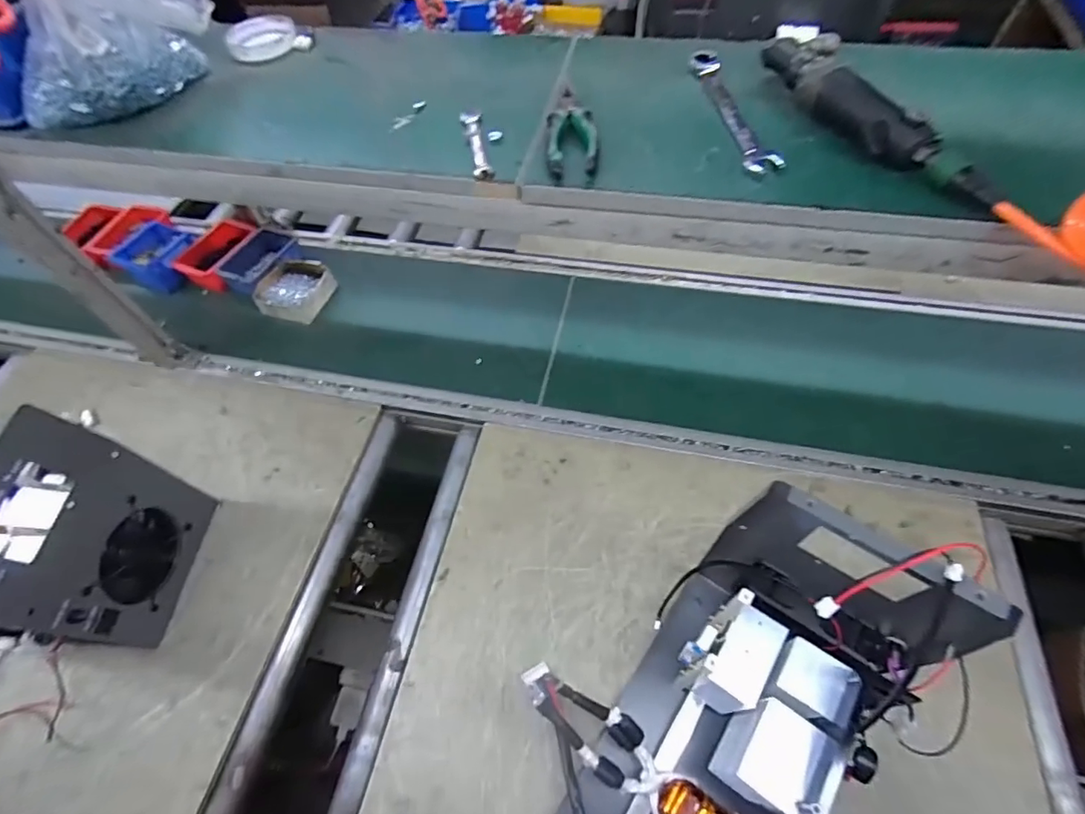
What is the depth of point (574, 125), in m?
0.48
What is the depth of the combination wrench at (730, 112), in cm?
51.3
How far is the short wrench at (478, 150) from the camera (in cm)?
51.4
